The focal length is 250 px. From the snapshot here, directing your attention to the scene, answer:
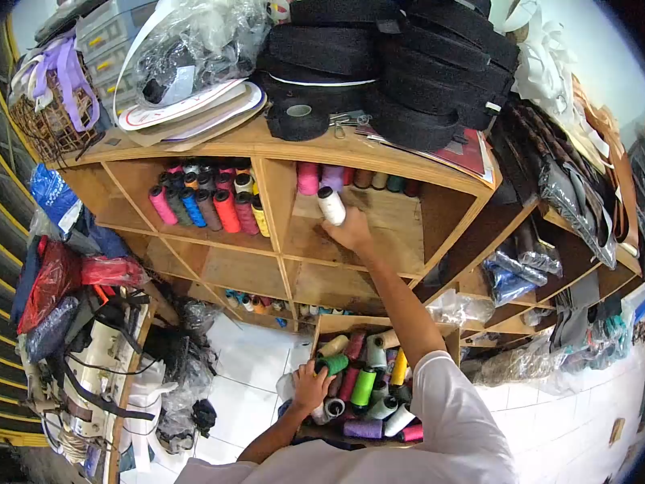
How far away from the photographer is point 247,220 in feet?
1.706

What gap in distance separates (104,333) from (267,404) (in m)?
1.025

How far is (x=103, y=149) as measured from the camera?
31.8cm

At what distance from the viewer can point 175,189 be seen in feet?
1.594

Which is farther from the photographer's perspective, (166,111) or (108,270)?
(108,270)

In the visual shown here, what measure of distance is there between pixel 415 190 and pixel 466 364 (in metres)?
1.279

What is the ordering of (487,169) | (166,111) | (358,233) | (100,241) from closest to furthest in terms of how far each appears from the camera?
1. (166,111)
2. (487,169)
3. (358,233)
4. (100,241)

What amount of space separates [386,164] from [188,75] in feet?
0.917

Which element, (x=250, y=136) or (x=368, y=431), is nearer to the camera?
(x=250, y=136)

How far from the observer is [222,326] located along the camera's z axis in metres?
1.450

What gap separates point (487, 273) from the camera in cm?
54.7

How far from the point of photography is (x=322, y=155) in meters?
0.299

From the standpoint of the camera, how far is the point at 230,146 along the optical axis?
0.967 feet

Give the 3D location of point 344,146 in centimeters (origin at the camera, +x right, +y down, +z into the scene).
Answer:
(2.8, -11.8, 29.3)

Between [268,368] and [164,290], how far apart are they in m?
0.762

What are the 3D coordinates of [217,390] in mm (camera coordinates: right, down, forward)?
(-631, 905, 1219)

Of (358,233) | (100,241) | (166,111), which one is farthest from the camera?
(100,241)

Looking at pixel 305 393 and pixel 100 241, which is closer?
pixel 305 393

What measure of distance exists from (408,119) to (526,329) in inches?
42.49

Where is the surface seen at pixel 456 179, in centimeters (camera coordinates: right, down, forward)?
(18.0, -8.5, 29.2)

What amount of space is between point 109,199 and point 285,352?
1.240 metres

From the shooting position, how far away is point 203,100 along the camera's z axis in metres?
0.251

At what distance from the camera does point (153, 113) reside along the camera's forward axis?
244mm
